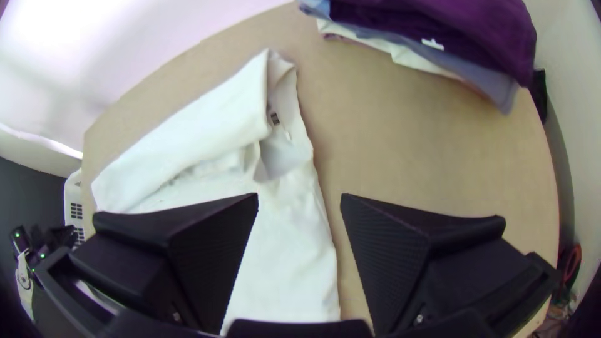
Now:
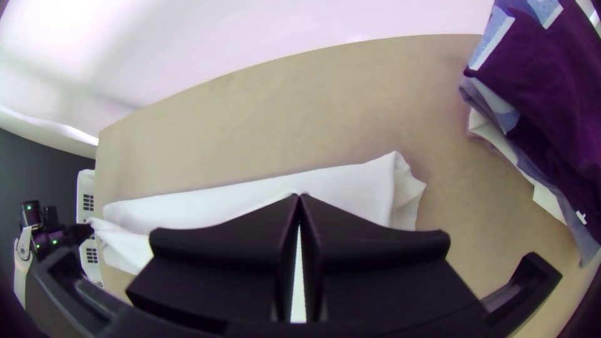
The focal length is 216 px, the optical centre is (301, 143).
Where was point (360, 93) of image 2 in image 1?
[259, 38]
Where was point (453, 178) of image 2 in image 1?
[319, 63]
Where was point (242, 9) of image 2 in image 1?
[193, 11]
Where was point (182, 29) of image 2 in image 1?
[155, 28]
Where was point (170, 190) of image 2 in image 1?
[148, 134]
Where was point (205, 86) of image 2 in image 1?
[171, 62]
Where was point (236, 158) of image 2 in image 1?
[191, 92]
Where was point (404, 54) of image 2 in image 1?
[287, 13]
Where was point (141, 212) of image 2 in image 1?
[123, 160]
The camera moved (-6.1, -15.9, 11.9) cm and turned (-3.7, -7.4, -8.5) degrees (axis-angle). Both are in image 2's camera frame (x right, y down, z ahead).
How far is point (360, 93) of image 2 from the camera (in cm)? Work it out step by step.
In image 1: (259, 38)
Lens distortion: too large to triangulate
Estimated depth ≈ 21.4 cm
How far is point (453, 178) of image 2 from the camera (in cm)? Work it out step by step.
In image 1: (319, 63)
Lens distortion: too large to triangulate
Estimated depth ≈ 16.3 cm
